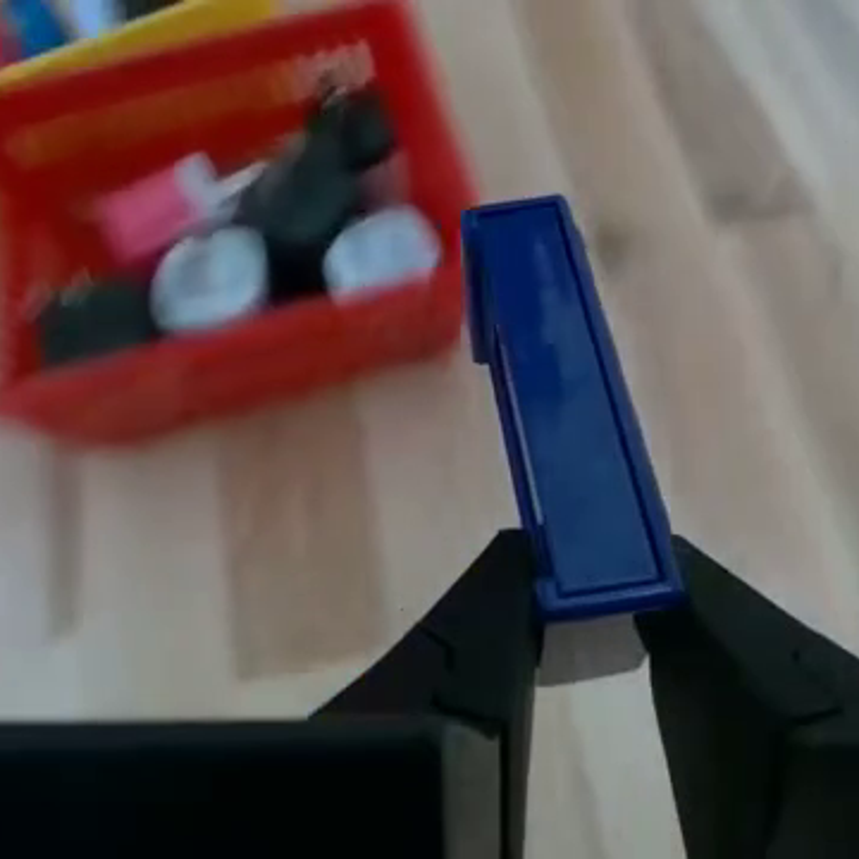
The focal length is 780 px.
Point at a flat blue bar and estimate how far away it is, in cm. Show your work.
Pixel: (561, 392)
Edge pixels: (503, 424), (626, 393)
Size in the image = √((626 − 503)² + (424 − 393)²) = 127 px
Physical size ≈ 1.5 cm
Depth = focal length × physical size / size in the image = 780 × 1.5 / 127 = 9.2 cm
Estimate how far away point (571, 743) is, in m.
0.204
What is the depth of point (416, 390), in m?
0.250
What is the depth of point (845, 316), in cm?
25.3
